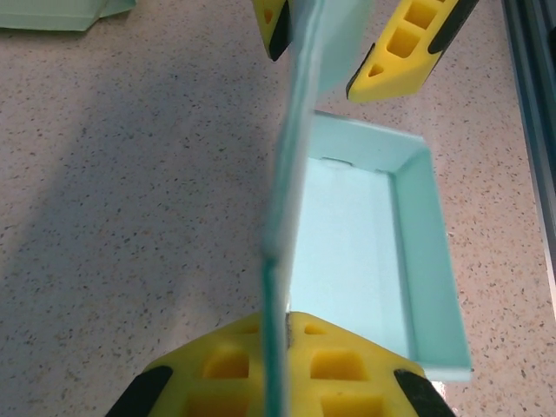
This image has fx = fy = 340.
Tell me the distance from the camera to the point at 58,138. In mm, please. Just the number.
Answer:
305
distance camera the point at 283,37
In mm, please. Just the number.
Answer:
161
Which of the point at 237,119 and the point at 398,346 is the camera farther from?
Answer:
point at 237,119
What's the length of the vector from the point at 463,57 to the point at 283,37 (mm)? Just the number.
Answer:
307
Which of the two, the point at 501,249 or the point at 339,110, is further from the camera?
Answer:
point at 339,110
